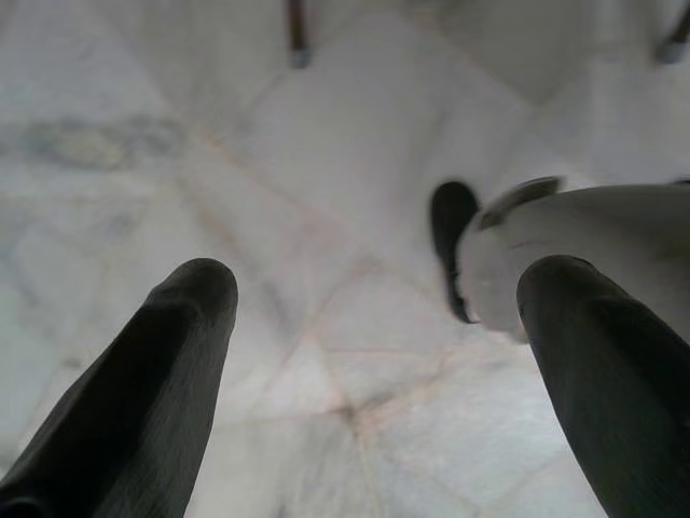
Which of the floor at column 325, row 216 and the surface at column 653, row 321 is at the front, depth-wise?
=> The surface at column 653, row 321.
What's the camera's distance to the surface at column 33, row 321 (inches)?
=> 26.5 inches.
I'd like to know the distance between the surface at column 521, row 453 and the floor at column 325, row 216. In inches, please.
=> 17.0 inches.
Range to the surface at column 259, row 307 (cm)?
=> 62.5 centimetres.
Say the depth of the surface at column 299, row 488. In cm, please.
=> 65.8 centimetres.
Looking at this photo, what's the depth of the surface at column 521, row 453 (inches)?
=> 24.1 inches.
